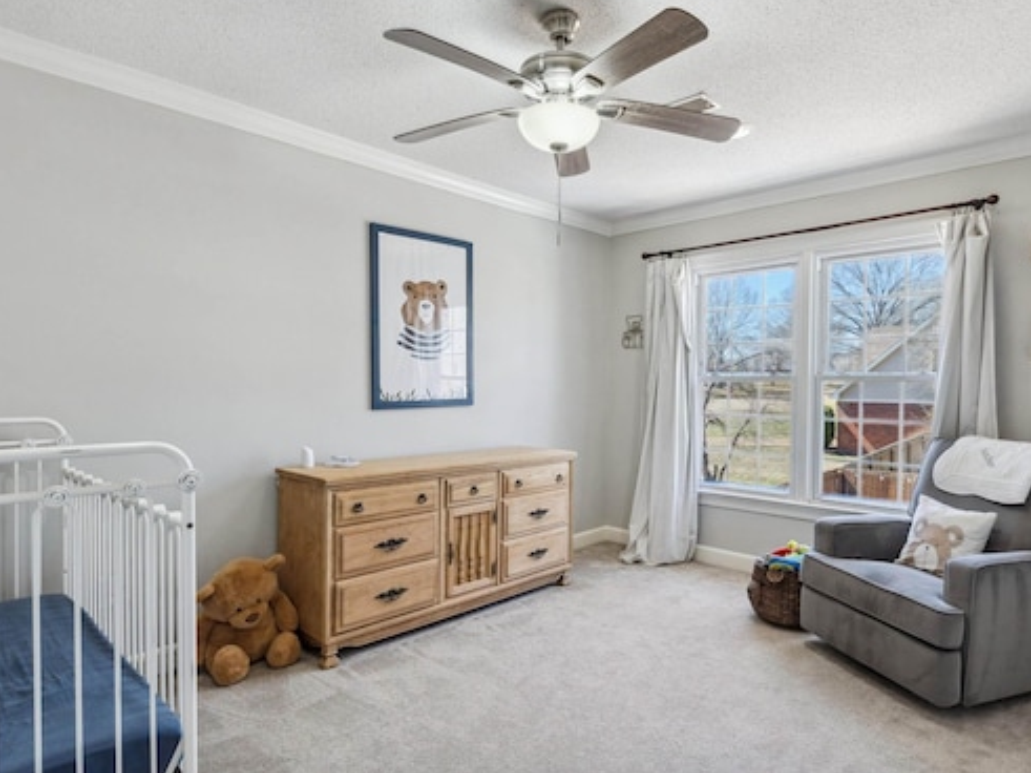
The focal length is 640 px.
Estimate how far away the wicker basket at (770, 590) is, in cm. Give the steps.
Endpoints: (777, 563), (777, 627)
Real size ≈ 32.6 cm
Apparent size = 627 − 563 = 64 px
Distance = focal length × real size / apparent size = 640 × 32.6 / 64 = 326.0 cm
